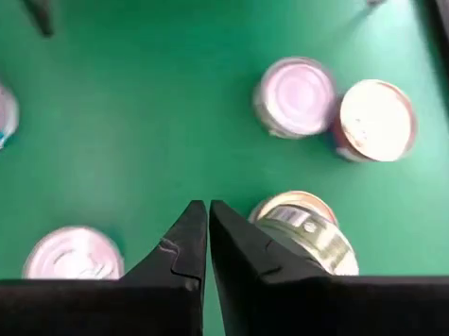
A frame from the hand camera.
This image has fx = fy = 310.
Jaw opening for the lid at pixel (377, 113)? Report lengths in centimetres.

From the image, the width of the lid at pixel (377, 113) is estimated at 8.9 centimetres.

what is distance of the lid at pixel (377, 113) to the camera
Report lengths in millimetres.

The lid at pixel (377, 113) lies at roughly 323 millimetres from the camera.

